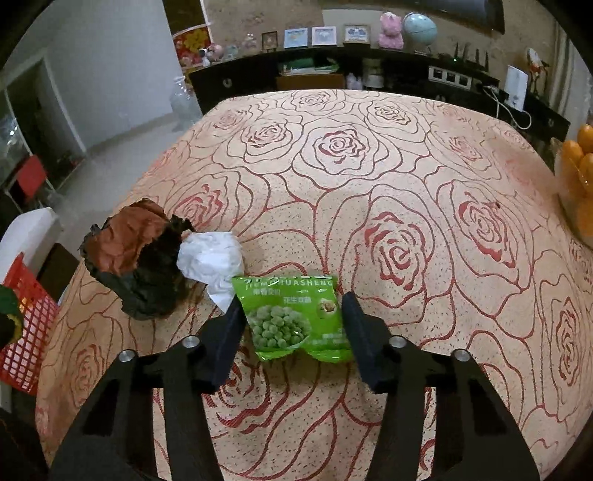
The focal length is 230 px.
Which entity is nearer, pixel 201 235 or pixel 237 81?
pixel 201 235

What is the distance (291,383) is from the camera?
0.10 m

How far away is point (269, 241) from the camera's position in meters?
0.16

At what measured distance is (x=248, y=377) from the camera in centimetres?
10.6

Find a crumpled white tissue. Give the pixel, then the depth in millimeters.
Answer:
(211,259), 128 millimeters

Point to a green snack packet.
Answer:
[293, 318]

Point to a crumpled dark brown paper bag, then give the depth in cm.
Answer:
(137,259), 9.2 cm

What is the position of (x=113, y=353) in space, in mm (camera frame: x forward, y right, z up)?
(115, -134, -82)

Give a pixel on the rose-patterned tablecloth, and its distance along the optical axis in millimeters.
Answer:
(371, 185), 183 millimeters

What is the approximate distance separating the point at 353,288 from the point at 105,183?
192.9 centimetres

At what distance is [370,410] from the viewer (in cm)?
8.7

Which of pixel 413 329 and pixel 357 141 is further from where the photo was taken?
pixel 357 141

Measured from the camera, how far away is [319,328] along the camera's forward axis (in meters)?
0.11

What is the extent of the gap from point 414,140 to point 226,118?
0.29m

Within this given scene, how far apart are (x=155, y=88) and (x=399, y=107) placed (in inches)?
86.88

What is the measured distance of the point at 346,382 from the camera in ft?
0.32

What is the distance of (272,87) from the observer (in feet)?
3.34

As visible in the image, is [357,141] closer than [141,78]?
Yes

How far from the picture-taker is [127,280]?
0.336ft

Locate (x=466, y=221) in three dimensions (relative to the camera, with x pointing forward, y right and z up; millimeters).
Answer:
(147, 140, 18)
